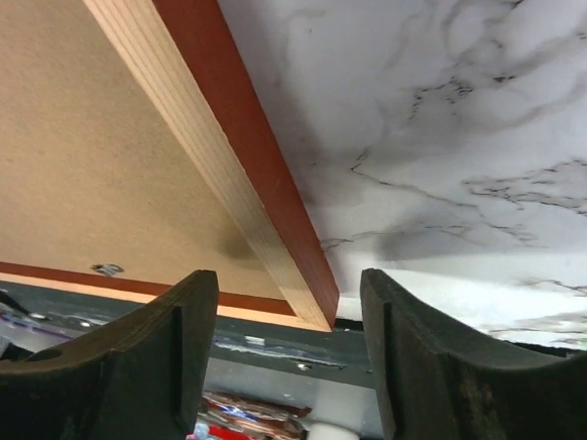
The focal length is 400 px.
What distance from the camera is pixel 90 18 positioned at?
0.300 ft

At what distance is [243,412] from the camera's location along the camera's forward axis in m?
0.569

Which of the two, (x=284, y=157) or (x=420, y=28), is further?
(x=284, y=157)

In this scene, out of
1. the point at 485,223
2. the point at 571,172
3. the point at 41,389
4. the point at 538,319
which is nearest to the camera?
the point at 41,389

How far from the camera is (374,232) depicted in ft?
0.461

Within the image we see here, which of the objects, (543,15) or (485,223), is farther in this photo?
(485,223)

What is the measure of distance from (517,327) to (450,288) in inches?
1.71

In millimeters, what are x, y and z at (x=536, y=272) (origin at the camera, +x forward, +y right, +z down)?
(134, 84, 18)

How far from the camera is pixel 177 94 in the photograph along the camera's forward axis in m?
0.087

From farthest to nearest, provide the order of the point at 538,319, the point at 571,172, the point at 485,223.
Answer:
the point at 538,319 → the point at 485,223 → the point at 571,172

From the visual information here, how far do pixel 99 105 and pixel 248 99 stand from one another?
4.7cm

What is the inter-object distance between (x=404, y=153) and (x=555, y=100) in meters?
0.036

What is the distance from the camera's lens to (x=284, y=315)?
0.183 metres

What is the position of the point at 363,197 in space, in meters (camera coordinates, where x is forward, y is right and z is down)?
(0.126, 0.022, -0.007)

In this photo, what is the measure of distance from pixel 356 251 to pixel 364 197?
0.035 m

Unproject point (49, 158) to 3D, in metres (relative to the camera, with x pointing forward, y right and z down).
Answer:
(0.149, -0.091, -0.023)

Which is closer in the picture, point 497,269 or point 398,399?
point 398,399

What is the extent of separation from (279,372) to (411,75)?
1.116ft

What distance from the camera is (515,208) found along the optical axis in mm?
111

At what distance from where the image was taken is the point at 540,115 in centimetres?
8.5

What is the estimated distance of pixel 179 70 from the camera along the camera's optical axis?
81mm

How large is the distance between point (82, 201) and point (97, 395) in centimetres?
13.0

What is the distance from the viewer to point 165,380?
0.092m
